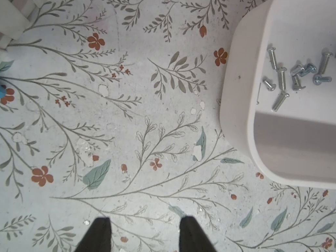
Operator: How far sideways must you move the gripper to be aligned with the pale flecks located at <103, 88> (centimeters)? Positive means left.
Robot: 4
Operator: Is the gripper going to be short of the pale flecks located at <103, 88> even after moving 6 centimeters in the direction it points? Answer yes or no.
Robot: Yes
